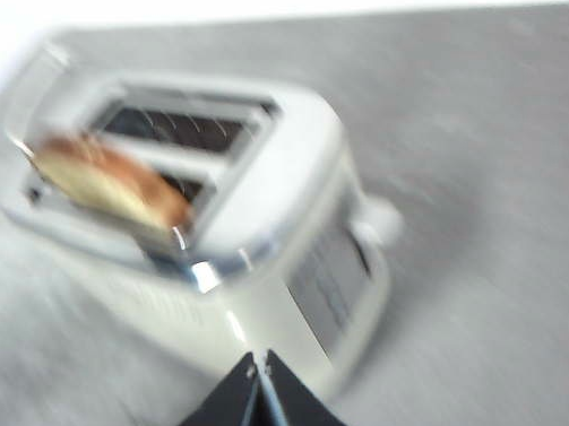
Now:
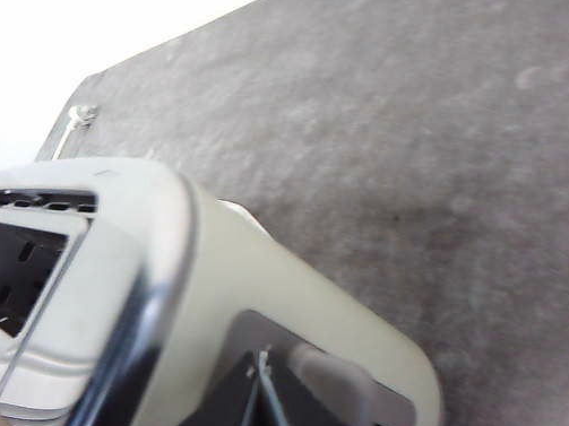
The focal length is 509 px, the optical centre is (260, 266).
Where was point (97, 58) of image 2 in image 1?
[97, 18]
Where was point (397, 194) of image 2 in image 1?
[365, 175]
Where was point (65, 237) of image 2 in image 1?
[258, 121]
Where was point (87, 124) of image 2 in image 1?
[72, 71]
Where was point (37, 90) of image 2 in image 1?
[21, 26]
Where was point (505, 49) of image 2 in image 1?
[440, 106]
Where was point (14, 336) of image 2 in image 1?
[227, 162]
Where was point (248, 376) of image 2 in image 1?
on the gripper
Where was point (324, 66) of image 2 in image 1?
[317, 84]
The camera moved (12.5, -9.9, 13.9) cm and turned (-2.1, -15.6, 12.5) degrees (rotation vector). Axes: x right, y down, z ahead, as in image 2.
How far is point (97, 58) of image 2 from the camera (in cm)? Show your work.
Match in image 1: (97, 18)
Lens distortion: small
Corrected for the turn = (97, 18) rotated by (2.1, 15.6, -12.5) degrees = (190, 35)
Parallax in x = 190 − 97 = 93 px
Pixels from centre = 190 − 260 = -70 px
Depth = (focal length × move right − pixels from centre × move ahead) / parallax = (509 × 12.5 − (-70) × 13.9) / 93 = (6362.5 − (-973)) / 93 = 7335.5 / 93 = 78.9 cm
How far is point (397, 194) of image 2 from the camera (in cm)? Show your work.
Match in image 1: (365, 175)
Lens distortion: small
Corrected for the turn = (365, 175) rotated by (2.1, 15.6, -12.5) degrees = (495, 107)
Parallax in x = 495 − 397 = 98 px
Pixels from centre = 495 − 260 = 235 px
Depth = (focal length × move right − pixels from centre × move ahead) / parallax = (509 × 12.5 − 235 × 13.9) / 98 = (6362.5 − 3266.5) / 98 = 3096 / 98 = 31.6 cm
